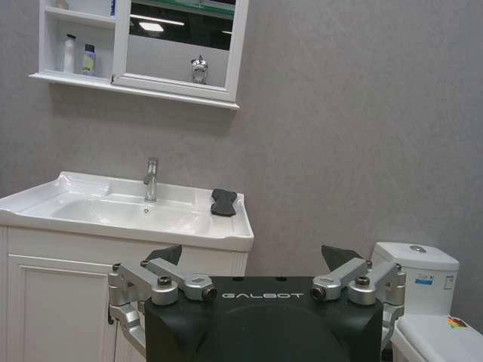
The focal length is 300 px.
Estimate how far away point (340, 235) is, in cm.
142.8
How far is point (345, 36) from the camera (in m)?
1.257
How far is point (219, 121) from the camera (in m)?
1.287
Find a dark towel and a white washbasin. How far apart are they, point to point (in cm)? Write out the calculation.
Dark towel: at (223, 202), depth ~ 123.5 cm
White washbasin: at (45, 197), depth ~ 108.3 cm
Gap across the image ~ 65.5 cm
Depth gap = 123.5 - 108.3 = 15.2 cm
Total distance = sqrt(gap across the image**2 + depth gap**2) = sqrt(65.5**2 + 15.2**2) = 67.2 cm
